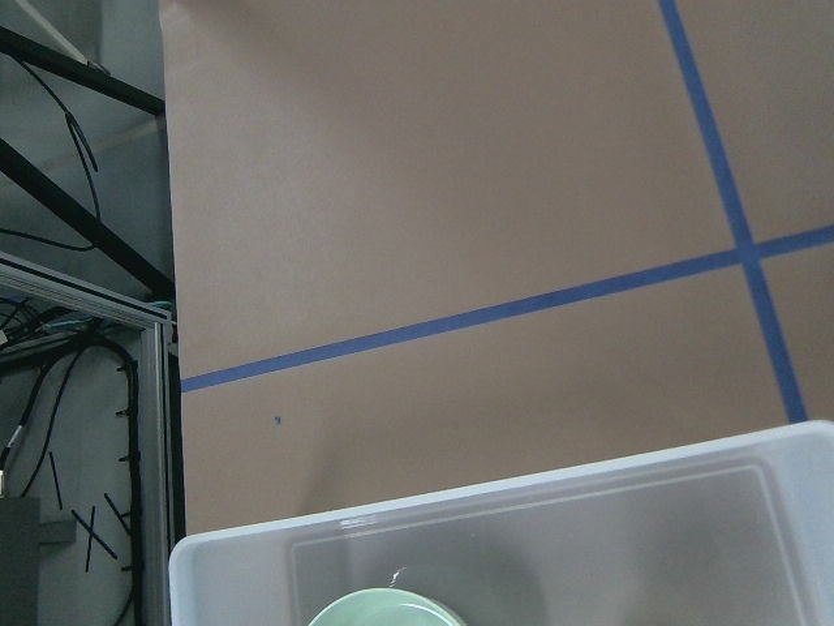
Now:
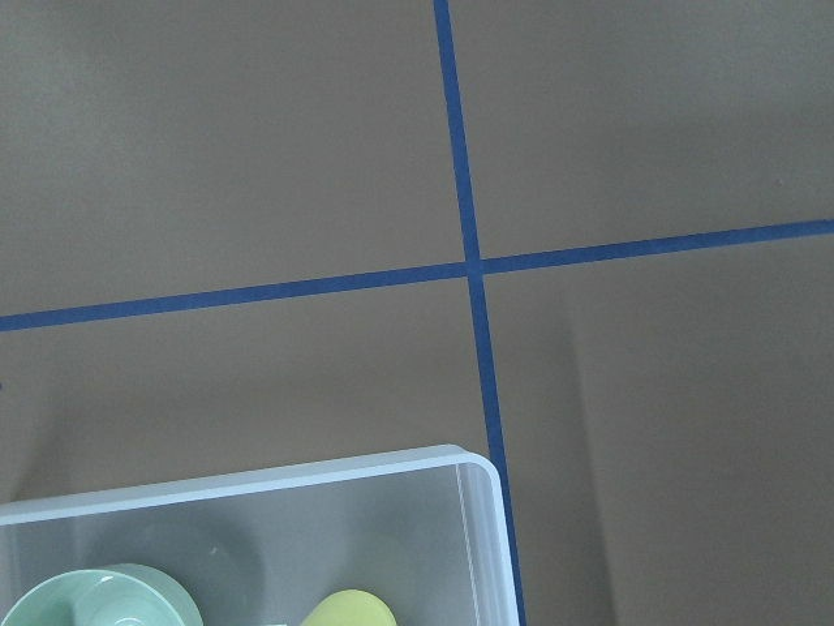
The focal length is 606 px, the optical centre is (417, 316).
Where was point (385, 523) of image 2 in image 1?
[680, 547]
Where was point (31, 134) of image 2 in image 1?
[300, 195]
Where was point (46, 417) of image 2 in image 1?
[321, 445]
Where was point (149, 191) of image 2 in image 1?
[401, 227]
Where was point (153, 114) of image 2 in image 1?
[400, 160]
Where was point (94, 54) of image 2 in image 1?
[347, 120]
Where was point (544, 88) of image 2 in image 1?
[797, 59]
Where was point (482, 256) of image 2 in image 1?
[756, 240]
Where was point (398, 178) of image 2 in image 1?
[645, 175]
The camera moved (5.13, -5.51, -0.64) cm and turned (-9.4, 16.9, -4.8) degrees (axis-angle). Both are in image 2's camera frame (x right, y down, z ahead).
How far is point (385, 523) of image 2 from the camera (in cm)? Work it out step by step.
In image 1: (680, 547)
Lens distortion: small
Corrected for the turn = (680, 547) rotated by (9.4, -16.9, 4.8) degrees = (466, 438)
Shift in y = 438 - 523 = -85 px
Pixels from centre = 438 - 316 = 122 px
Depth = (focal length * move down - pixels from centre * move ahead) / shift = (606 * (-5.51) - 122 * (-0.64)) / (-85) = (-3339.06 - (-78.08)) / (-85) = -3260.98 / (-85) = 38.4 cm
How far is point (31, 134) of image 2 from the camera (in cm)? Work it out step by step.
In image 1: (300, 195)
Lens distortion: small
Corrected for the turn = (300, 195) rotated by (9.4, -16.9, 4.8) degrees = (102, 47)
Shift in y = 47 - 134 = -87 px
Pixels from centre = 47 - 316 = -269 px
Depth = (focal length * move down - pixels from centre * move ahead) / shift = (606 * (-5.51) - (-269) * (-0.64)) / (-87) = (-3339.06 - 172.16) / (-87) = -3511.22 / (-87) = 40.4 cm
